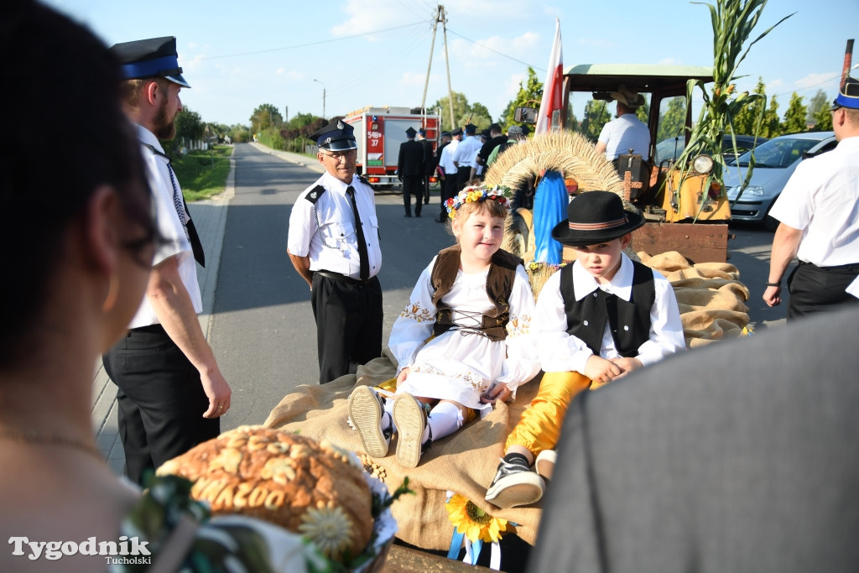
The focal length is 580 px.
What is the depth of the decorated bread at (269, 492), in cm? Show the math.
Opposite edges: (163, 464), (369, 541)
Real size ≈ 36.3 cm
Size in the image = √((369 − 163)² + (541 − 464)²) = 220 px
Depth = focal length × real size / size in the image = 580 × 36.3 / 220 = 95.7 cm
